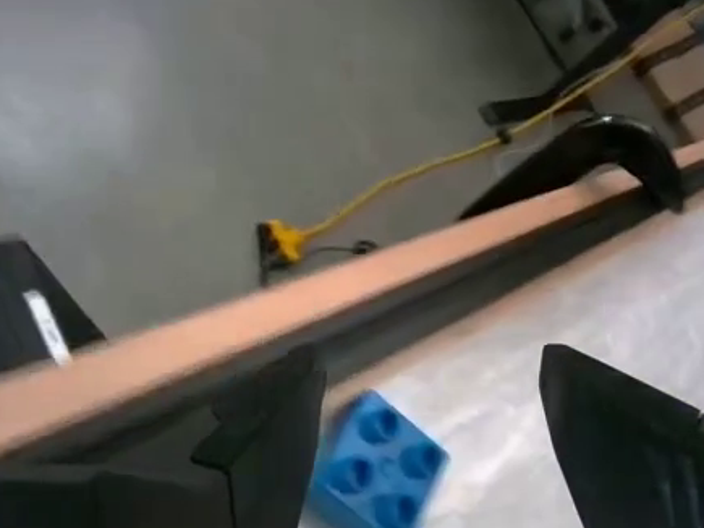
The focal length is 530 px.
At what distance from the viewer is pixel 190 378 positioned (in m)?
0.14

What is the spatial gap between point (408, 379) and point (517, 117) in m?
1.96

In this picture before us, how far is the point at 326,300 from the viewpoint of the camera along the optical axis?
0.17 meters

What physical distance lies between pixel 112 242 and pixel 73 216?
0.08 meters

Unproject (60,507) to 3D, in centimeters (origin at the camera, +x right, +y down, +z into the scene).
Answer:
(-2.0, 1.7, 3.6)

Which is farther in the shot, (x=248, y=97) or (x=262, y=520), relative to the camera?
(x=248, y=97)

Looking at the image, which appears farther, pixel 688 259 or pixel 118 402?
pixel 688 259

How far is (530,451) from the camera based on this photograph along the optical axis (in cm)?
19.7

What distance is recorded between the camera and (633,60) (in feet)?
8.54

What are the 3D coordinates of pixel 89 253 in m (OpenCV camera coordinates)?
(-0.491, -0.019, 0.998)

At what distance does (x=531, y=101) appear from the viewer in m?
2.02

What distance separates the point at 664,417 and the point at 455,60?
202.9cm

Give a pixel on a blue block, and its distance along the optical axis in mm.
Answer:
(381,470), 142 mm

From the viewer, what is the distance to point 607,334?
0.25m

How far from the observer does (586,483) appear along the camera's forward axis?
83mm

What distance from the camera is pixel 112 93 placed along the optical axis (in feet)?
3.85

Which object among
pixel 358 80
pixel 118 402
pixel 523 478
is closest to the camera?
pixel 118 402

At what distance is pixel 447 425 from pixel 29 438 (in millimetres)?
126
